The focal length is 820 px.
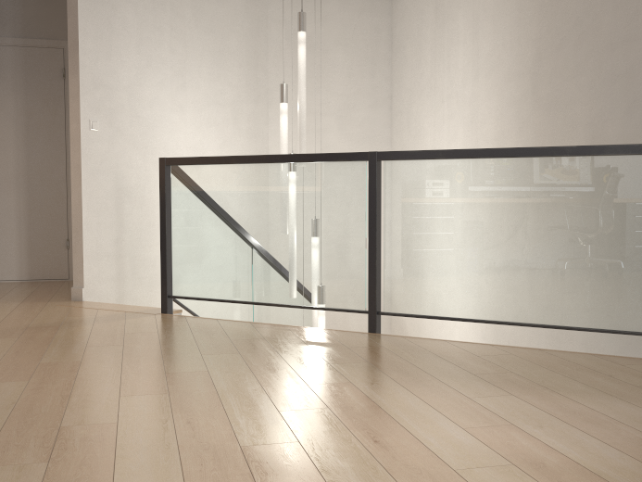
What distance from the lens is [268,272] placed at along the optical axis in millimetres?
4936

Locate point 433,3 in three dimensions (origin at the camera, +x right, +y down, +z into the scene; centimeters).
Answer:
(95, -201, 695)

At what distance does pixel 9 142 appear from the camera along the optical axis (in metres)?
7.38

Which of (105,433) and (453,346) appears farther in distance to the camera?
(453,346)

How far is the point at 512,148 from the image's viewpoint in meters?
4.07

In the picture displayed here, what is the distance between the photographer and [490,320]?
419 cm

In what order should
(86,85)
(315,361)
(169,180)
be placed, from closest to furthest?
(315,361) < (169,180) < (86,85)

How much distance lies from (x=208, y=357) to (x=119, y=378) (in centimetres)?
54

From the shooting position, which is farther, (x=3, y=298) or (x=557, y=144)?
(x=3, y=298)

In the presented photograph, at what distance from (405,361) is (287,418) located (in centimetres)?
107

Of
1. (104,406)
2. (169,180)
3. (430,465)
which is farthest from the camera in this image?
(169,180)

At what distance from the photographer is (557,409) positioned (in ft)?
9.40

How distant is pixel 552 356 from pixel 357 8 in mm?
5070

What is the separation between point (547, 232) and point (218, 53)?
162 inches

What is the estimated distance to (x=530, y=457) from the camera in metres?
2.34

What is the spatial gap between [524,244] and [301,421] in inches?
71.2

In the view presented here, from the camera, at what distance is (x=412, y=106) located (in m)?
7.49

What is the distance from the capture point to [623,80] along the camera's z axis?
4.21 metres

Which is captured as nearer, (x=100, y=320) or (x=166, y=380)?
(x=166, y=380)

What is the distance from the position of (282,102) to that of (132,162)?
1.26 meters

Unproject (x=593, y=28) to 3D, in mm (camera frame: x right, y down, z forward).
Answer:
(1509, -1178, 4488)

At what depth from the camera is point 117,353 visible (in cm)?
400

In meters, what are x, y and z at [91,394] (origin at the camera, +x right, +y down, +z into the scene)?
(-0.87, 0.58, 3.18)
